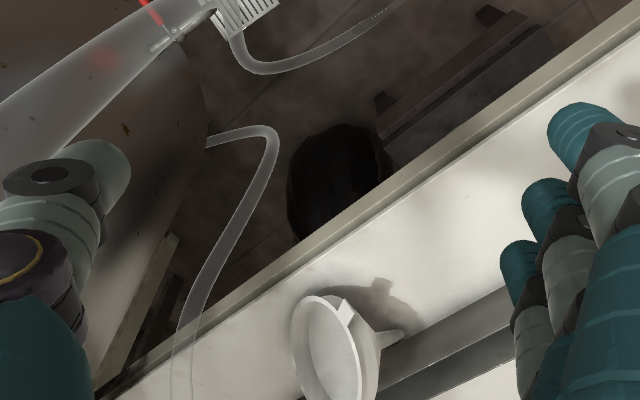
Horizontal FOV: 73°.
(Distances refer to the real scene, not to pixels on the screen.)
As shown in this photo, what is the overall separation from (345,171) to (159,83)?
537 mm

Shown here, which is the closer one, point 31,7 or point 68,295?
point 68,295

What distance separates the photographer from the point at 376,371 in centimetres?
44.6

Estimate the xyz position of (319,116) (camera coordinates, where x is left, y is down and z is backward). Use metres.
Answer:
(0.002, -0.264, -1.355)

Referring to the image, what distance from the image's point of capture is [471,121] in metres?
0.444

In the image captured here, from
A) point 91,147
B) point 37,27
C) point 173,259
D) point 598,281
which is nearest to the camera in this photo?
point 598,281

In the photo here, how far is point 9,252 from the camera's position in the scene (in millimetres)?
118

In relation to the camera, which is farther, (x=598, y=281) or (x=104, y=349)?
(x=104, y=349)

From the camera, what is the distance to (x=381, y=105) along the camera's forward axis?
4.046 ft

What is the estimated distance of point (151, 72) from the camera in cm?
76.1

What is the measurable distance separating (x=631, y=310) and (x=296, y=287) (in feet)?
1.518

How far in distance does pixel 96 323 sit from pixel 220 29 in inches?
29.25

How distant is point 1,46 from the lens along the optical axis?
0.516 metres

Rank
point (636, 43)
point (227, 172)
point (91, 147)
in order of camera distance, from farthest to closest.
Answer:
point (227, 172) > point (636, 43) > point (91, 147)

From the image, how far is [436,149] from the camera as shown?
45.7cm

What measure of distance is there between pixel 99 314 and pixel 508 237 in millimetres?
490

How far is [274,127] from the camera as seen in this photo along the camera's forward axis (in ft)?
4.516

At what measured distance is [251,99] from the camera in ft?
4.351

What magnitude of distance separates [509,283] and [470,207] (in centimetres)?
25.9

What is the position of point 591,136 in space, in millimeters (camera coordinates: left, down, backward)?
(-96, -22, -151)

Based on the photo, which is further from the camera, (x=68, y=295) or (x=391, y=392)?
(x=391, y=392)

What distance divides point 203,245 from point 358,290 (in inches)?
48.21

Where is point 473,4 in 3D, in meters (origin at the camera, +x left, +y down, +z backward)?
(-0.420, -0.536, -1.176)
